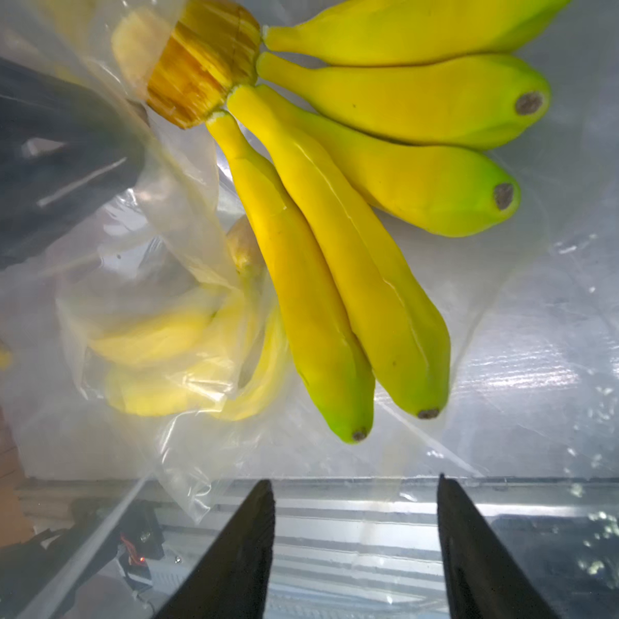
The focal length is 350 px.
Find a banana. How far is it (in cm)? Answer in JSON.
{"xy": [469, 101], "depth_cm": 13.3}
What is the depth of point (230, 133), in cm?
16.1
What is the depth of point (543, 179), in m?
0.19
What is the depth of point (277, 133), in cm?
15.0
